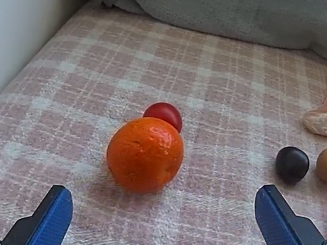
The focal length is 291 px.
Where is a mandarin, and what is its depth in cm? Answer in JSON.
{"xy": [145, 153], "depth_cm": 13.6}
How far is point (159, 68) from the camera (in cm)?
23.2
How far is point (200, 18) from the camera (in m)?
0.277
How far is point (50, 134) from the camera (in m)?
0.169
